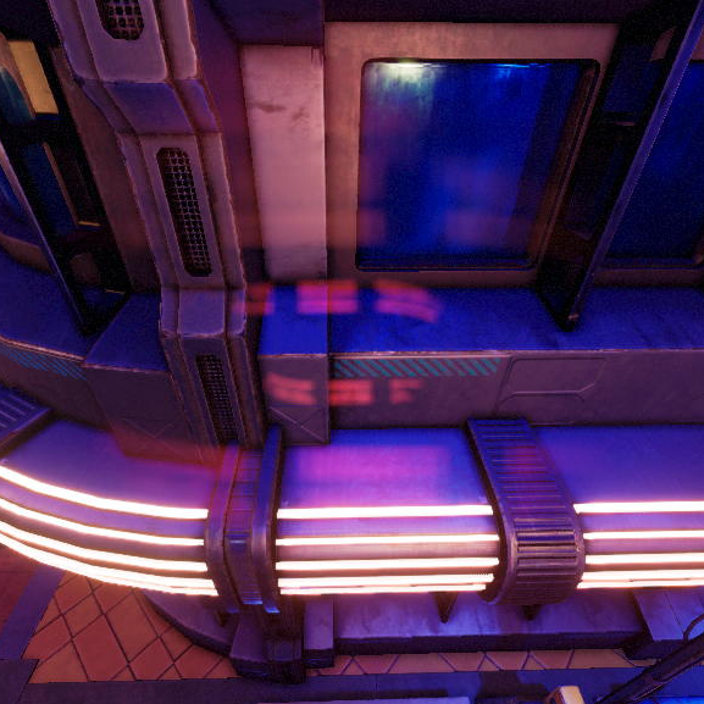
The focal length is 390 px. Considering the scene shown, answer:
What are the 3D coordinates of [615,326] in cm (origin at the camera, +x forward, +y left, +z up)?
(252, -166, 16)

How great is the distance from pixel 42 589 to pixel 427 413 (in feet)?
23.6

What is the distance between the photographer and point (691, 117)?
7.55 ft

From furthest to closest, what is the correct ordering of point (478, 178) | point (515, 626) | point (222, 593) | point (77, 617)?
point (77, 617)
point (515, 626)
point (478, 178)
point (222, 593)

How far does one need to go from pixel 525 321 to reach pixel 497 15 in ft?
5.18

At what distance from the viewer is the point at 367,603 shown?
5.39 m

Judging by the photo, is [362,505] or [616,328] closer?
[362,505]

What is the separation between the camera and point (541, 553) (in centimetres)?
208

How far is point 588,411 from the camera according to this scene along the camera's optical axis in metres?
2.71

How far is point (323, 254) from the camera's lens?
2.37 meters

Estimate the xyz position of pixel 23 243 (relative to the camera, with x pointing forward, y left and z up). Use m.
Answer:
(2.70, 2.33, 0.77)

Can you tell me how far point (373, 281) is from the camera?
103 inches

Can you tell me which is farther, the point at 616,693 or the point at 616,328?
the point at 616,693

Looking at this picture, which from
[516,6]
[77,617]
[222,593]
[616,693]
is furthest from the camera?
[77,617]

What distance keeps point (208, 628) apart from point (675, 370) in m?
5.94

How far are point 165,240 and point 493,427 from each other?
2226 millimetres

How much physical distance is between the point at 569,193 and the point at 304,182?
1.53 metres

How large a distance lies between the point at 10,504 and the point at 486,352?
293cm

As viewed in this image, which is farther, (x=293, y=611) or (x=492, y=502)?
(x=293, y=611)

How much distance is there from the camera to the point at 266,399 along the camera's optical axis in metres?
2.32

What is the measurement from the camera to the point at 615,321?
100 inches

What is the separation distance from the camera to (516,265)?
8.85ft

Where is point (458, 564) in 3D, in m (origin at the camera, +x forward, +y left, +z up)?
(2.15, -0.57, -1.16)
